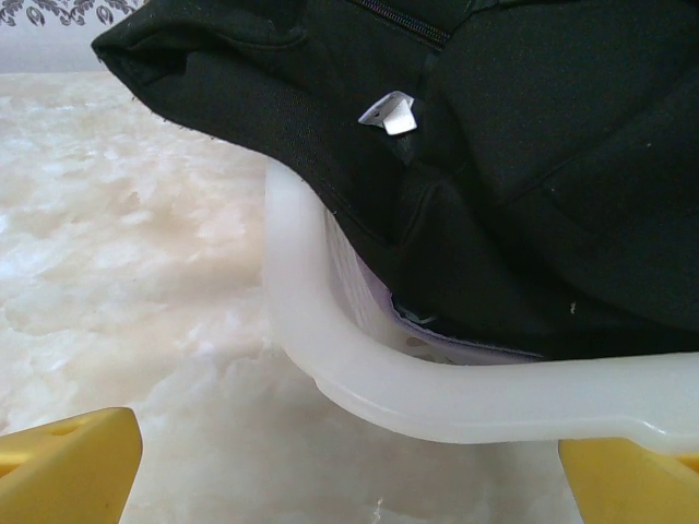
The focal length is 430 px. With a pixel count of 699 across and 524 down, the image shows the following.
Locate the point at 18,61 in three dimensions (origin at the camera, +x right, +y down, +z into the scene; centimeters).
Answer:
(-30.8, -19.1, 39.5)

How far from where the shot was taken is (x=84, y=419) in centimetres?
8.3

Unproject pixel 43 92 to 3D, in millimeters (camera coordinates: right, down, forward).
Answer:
(-265, -151, 367)

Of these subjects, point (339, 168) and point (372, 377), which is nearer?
point (372, 377)

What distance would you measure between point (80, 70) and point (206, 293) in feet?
1.076

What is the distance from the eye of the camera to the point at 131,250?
0.239 meters

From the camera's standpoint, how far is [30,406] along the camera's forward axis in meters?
0.178

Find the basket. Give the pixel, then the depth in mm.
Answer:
[437,400], 69 mm

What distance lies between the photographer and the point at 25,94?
0.365 m

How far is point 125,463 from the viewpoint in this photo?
87mm

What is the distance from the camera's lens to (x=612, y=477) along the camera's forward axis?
78 mm

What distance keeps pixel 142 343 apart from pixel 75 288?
5.6 cm

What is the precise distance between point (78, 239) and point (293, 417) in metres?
0.169

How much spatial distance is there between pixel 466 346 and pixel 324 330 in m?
0.074

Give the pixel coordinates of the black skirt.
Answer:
[523,197]

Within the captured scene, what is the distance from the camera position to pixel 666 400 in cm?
6.8

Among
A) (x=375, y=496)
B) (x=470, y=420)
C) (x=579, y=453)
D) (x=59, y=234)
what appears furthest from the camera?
(x=59, y=234)

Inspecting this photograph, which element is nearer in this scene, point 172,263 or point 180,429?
point 180,429

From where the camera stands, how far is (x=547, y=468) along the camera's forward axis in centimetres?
16.2
